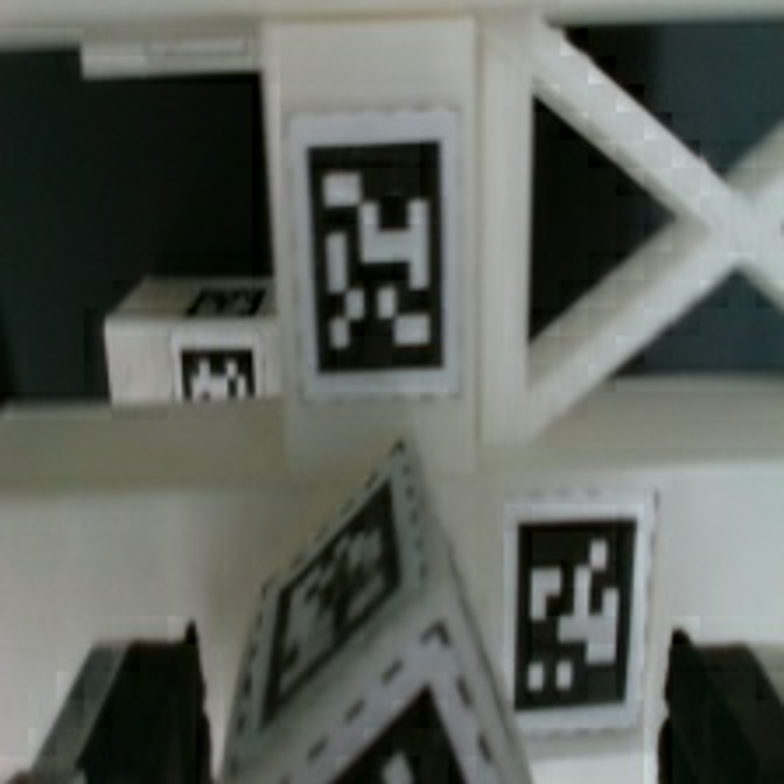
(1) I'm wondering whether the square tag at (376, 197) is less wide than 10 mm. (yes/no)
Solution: No.
